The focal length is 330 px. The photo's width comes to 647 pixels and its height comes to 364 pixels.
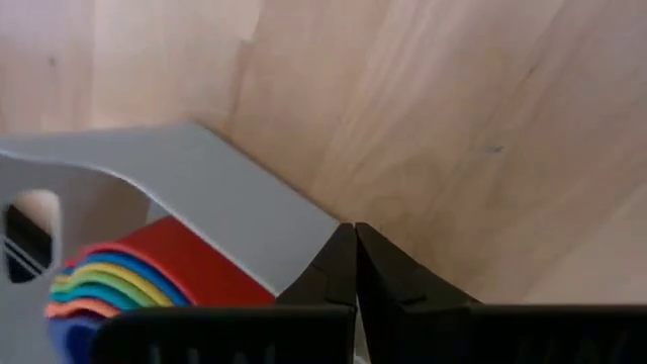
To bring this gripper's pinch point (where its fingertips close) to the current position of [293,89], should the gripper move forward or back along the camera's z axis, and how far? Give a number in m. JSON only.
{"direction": "forward", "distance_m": 0.020}

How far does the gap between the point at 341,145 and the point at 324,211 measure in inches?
1.17

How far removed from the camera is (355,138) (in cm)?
12.7

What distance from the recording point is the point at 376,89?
4.61 inches

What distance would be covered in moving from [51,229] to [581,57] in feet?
1.083

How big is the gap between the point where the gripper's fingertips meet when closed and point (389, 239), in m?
0.030

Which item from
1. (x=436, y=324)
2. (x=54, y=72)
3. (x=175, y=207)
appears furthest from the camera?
(x=54, y=72)

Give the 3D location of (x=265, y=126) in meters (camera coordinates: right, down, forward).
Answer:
(-0.026, -0.025, 0.141)

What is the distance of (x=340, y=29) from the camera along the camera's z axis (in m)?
0.115

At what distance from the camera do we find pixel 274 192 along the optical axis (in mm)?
133

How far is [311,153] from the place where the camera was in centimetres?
13.6

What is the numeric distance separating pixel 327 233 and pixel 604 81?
0.097 m

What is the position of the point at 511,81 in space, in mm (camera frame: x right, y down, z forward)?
(57, -32, 100)

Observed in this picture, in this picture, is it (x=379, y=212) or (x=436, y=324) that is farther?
(x=379, y=212)

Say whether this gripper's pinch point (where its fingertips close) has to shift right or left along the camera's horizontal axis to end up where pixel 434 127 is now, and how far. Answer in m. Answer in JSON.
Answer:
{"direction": "right", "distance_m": 0.027}

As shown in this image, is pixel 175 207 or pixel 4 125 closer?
pixel 175 207

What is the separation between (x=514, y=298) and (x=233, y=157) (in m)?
0.126

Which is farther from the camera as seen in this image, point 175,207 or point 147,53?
point 147,53

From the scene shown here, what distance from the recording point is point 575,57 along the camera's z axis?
0.092 m

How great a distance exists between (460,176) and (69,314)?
154mm

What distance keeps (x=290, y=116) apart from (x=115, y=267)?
3.32 inches

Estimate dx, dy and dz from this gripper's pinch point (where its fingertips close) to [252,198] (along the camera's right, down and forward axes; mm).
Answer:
(-37, -14, 11)

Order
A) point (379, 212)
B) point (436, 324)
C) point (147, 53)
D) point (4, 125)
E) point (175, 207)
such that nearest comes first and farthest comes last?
1. point (436, 324)
2. point (175, 207)
3. point (379, 212)
4. point (147, 53)
5. point (4, 125)

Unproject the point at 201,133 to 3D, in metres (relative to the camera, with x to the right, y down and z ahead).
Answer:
(-0.056, -0.023, 0.146)

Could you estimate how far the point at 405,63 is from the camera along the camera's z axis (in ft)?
0.361

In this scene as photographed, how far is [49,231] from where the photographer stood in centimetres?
25.0

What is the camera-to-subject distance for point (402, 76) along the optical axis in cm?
11.2
